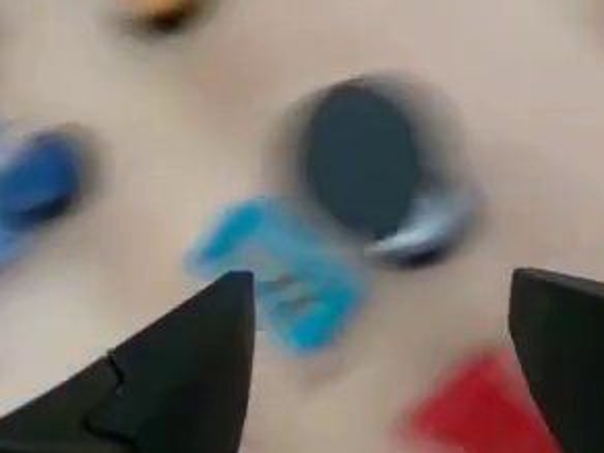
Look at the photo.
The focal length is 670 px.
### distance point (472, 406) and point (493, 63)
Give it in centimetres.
13.8 centimetres

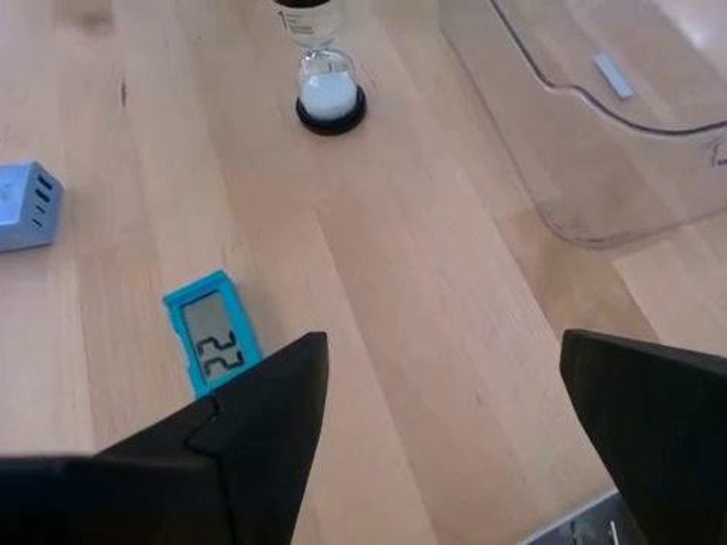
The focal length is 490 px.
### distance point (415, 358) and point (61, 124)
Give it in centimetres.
29.5 centimetres

